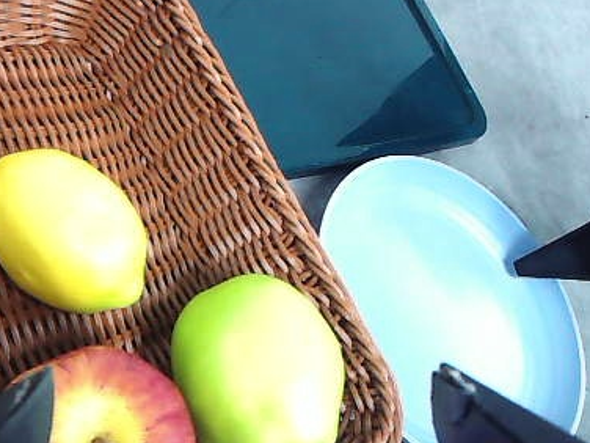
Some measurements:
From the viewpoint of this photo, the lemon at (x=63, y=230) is 26.8 cm away.
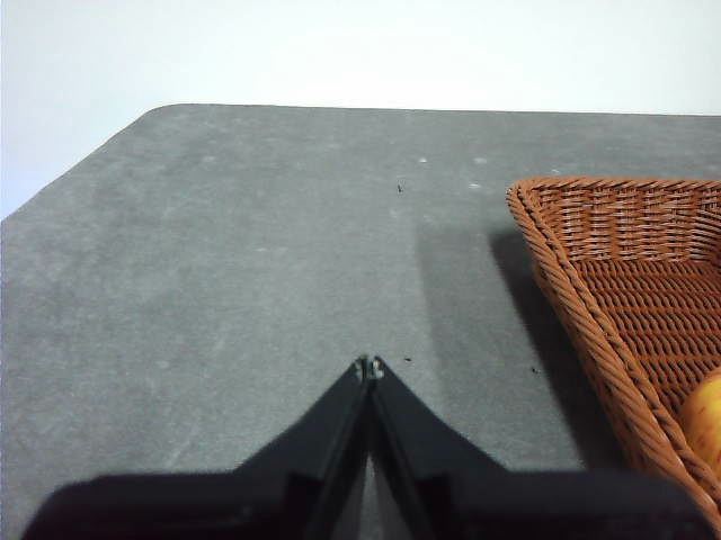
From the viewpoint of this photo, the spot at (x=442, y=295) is 35.7 cm away.
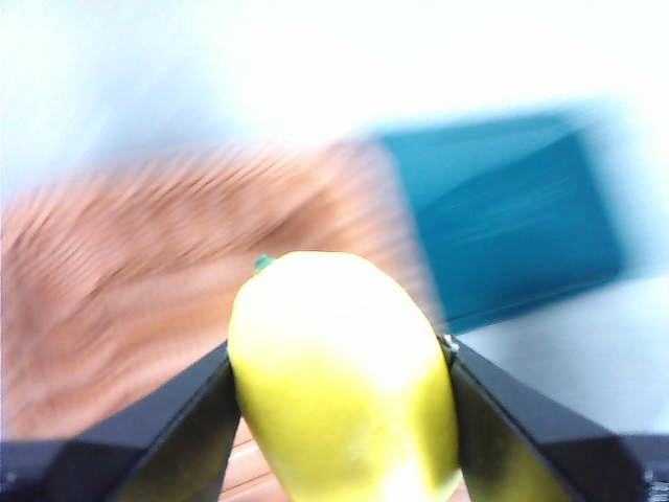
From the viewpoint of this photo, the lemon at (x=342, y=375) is 9.2 cm away.
